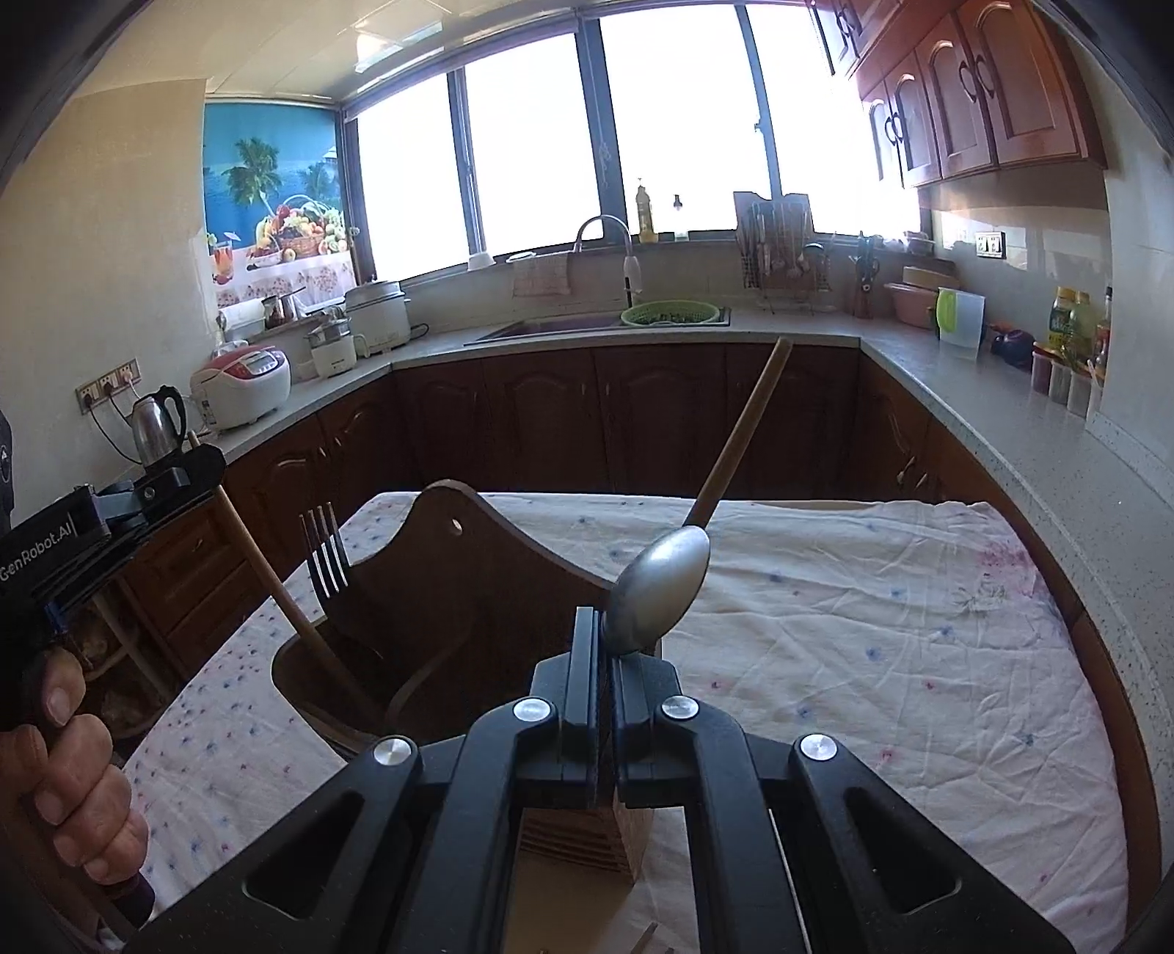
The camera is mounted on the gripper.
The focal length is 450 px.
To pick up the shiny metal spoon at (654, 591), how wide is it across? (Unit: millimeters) 18
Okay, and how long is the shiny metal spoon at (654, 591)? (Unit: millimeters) 37
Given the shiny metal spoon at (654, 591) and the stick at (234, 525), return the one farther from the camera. stick
